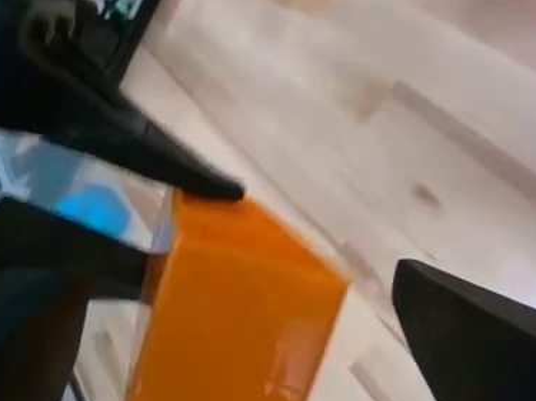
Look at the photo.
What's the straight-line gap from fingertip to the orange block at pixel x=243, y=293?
0.022 m
